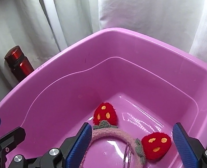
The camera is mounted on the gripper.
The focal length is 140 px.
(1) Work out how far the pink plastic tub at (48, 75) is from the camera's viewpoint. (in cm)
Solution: 23.2
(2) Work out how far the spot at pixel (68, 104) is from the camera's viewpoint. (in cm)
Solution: 28.8
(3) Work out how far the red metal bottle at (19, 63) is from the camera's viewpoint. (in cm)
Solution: 36.2
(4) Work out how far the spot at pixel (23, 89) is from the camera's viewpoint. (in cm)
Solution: 20.9
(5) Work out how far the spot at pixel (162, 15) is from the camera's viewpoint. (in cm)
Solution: 22.5
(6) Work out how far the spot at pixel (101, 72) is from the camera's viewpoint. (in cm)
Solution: 30.9
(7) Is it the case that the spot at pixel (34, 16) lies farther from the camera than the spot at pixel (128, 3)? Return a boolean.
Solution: True
